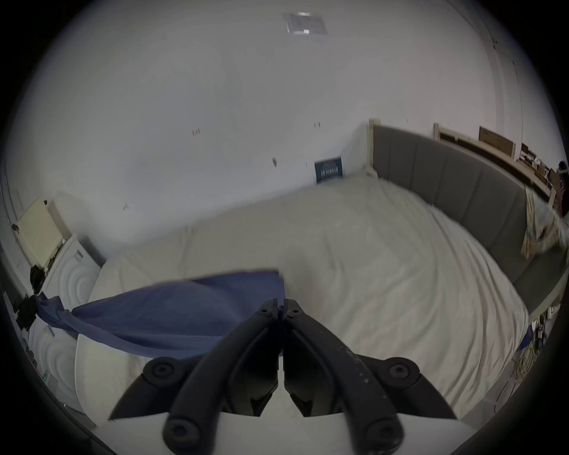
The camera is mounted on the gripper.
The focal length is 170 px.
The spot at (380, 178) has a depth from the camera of 32.6 inches.
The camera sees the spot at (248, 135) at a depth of 29.3 inches.
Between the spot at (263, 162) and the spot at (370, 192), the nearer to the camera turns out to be the spot at (370, 192).
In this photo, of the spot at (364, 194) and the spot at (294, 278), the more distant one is the spot at (364, 194).
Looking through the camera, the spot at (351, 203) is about 27.5 inches away.
